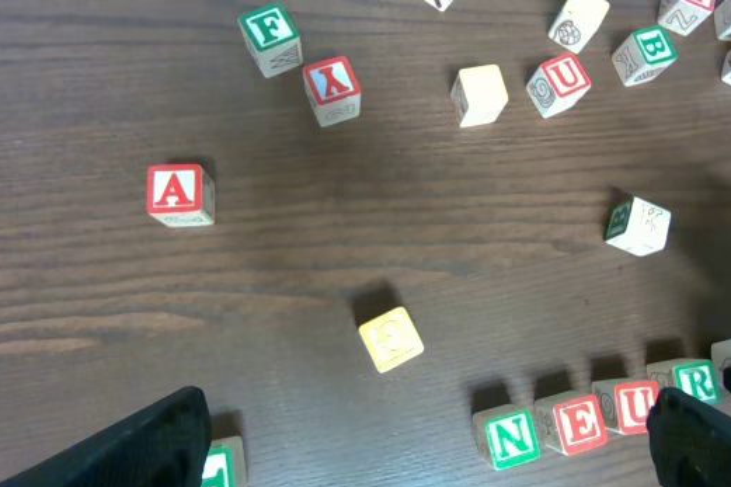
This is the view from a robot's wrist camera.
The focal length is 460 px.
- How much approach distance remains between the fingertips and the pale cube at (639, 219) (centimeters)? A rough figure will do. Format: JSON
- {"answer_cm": 22}
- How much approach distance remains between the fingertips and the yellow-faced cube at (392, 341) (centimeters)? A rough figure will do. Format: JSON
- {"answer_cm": 15}
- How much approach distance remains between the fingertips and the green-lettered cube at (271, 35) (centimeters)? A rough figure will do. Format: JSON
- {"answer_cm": 26}
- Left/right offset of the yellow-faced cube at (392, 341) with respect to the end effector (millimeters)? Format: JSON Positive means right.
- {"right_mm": -19}
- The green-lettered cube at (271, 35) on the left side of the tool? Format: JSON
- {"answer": true}
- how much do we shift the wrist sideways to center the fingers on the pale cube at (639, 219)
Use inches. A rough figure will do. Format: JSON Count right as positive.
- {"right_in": 6}
